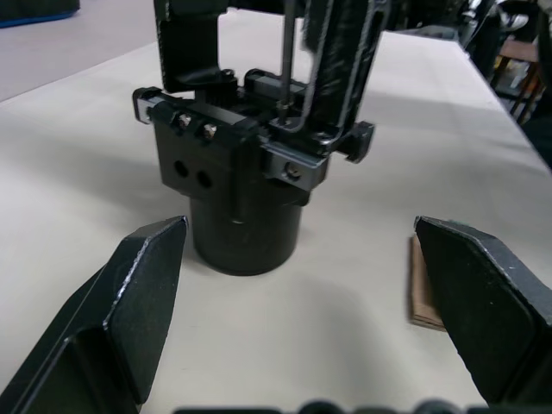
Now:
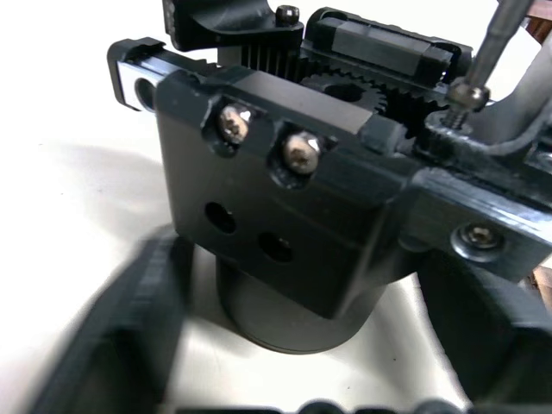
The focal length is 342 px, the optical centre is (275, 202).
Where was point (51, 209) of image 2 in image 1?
[88, 198]
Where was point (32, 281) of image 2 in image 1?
[76, 238]
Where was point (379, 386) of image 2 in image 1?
[292, 303]
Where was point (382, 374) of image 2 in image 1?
[295, 296]
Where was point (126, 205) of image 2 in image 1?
[138, 197]
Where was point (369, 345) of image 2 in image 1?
[290, 280]
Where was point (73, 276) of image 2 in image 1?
[102, 235]
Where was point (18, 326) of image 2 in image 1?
[68, 260]
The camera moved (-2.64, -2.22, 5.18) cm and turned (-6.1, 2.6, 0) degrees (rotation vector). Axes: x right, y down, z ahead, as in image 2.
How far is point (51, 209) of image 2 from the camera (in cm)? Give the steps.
Same point in image 1: (88, 198)
Lens distortion: small
Without the rotation = (88, 198) rotated by (6.1, -2.6, 0) degrees = (66, 161)
Parallax in y = 161 - 209 = -48 px
Pixels from centre = 161 - 202 = -41 px
Depth = (focal length * move down - pixels from centre * move ahead) / parallax = (342 * (-2.22) - (-41) * 5.18) / (-48) = (-759.24 - (-212.38)) / (-48) = -546.86 / (-48) = 11.4 cm
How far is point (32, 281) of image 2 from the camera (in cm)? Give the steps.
Same point in image 1: (76, 238)
Lens distortion: small
Without the rotation = (76, 238) rotated by (6.1, -2.6, 0) degrees = (56, 202)
Parallax in y = 202 - 281 = -79 px
Pixels from centre = 202 - 202 = 0 px
Depth = (focal length * move down - pixels from centre * move ahead) / parallax = (342 * (-2.22) - 0 * 5.18) / (-79) = (-759.24 - 0) / (-79) = -759.24 / (-79) = 9.6 cm
